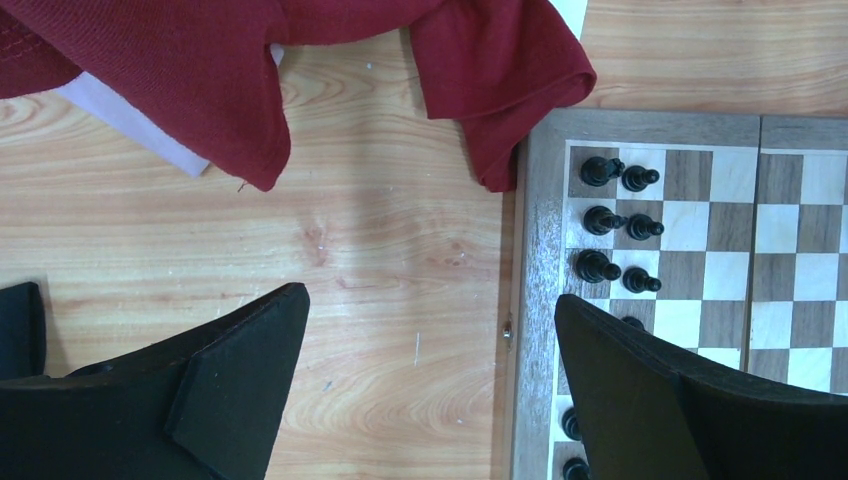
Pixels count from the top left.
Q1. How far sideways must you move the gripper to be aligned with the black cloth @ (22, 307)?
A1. Close to 25.0 cm to the left.

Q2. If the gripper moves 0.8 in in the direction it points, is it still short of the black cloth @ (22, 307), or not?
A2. yes

